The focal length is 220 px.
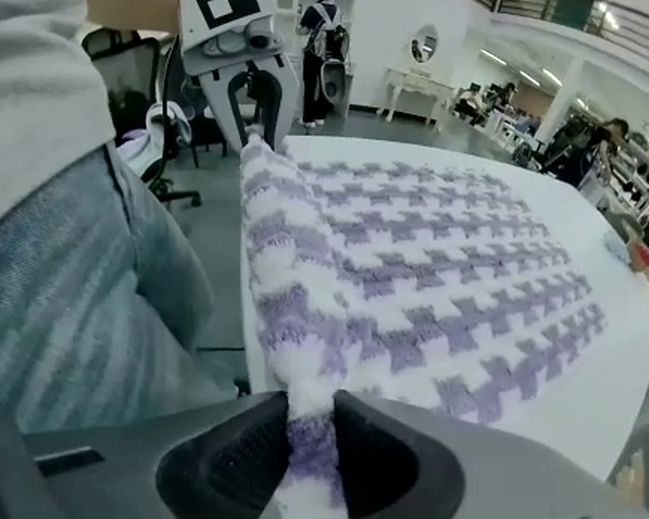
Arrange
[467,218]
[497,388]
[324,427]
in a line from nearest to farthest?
[324,427], [497,388], [467,218]

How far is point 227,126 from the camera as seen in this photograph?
209 mm

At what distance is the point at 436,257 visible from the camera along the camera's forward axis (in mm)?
227

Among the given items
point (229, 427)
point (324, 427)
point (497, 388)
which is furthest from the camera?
point (497, 388)

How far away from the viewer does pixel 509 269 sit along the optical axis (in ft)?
0.773

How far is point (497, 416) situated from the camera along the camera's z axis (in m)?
0.116

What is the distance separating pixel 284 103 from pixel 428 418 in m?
0.301

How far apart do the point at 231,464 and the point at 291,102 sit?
311 millimetres

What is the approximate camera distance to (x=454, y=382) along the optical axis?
0.421 ft

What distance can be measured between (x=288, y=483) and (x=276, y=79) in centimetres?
34.3

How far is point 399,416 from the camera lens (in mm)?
65

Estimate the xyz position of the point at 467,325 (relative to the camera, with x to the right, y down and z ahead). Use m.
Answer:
(0.128, 0.056, 0.177)

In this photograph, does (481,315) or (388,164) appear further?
(388,164)

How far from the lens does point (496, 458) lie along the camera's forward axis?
3.5 cm

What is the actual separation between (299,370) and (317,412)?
0.82 inches

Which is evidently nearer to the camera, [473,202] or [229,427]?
[229,427]

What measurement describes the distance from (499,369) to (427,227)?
0.565ft

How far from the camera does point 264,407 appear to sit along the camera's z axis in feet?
0.247

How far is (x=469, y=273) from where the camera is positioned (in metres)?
0.220

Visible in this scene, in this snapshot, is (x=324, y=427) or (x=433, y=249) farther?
(x=433, y=249)

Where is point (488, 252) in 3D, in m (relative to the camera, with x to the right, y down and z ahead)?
(0.202, -0.012, 0.248)

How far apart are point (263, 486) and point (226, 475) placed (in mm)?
32

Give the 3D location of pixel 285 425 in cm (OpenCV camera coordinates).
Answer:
(-1.7, 7.3, 8.3)
